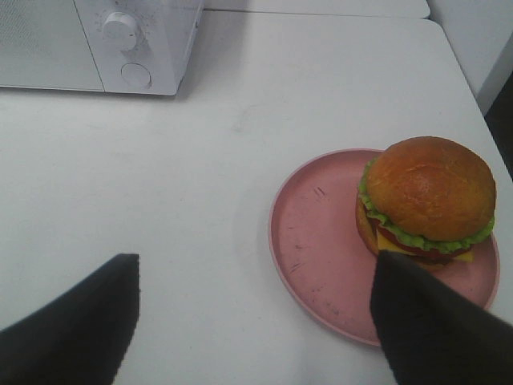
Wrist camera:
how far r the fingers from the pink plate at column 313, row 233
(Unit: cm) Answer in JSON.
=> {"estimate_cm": 28.2}
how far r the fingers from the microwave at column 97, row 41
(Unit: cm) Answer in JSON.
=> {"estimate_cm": 43.0}
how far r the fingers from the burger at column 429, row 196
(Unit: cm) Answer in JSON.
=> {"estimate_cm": 23.5}
